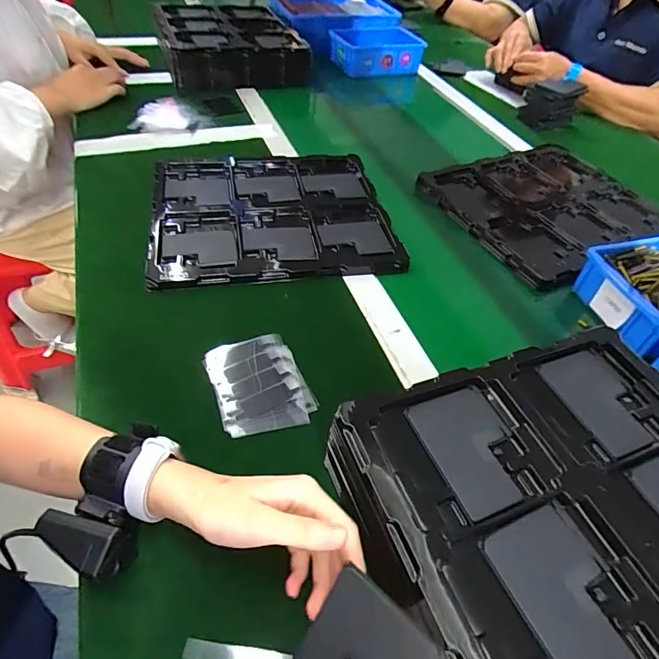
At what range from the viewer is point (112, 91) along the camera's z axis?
31.38 inches

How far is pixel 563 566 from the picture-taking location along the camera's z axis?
27.7 cm

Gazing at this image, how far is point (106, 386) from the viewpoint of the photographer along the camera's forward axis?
0.43m

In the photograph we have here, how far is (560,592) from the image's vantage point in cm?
26.8

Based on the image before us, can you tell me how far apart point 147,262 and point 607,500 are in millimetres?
519

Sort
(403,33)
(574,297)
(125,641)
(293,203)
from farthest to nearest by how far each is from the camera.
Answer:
(403,33), (293,203), (574,297), (125,641)

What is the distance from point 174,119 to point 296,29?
1.354 feet

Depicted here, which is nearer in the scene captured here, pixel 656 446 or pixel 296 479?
pixel 296 479

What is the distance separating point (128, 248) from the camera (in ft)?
1.85

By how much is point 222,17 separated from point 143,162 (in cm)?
49.9

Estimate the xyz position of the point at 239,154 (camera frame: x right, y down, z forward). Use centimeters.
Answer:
(-15.0, -29.4, 73.7)

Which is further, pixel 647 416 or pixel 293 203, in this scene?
pixel 293 203

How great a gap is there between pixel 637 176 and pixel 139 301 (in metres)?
0.92

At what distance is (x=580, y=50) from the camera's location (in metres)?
1.12

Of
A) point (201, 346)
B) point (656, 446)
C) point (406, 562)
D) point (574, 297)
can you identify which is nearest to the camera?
point (406, 562)

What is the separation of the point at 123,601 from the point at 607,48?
1402 mm

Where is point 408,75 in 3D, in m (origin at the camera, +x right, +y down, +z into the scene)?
(0.194, -0.625, 1.084)

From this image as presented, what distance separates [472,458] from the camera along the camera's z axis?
0.32m

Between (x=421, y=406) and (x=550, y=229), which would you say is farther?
(x=550, y=229)

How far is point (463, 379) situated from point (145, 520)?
0.27 meters

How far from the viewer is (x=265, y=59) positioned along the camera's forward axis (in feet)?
2.94

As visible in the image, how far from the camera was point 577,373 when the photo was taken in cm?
38.7

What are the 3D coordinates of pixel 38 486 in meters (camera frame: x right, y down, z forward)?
(-0.222, 0.120, 0.336)
